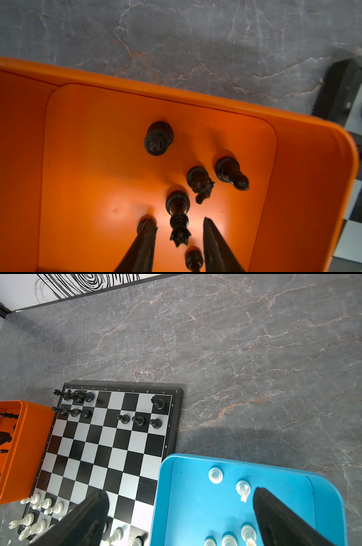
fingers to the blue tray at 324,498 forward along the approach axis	41 mm.
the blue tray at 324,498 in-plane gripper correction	Right by 154 mm, then down by 62 mm.
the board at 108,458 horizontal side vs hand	Left.
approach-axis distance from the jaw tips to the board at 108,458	139 mm.
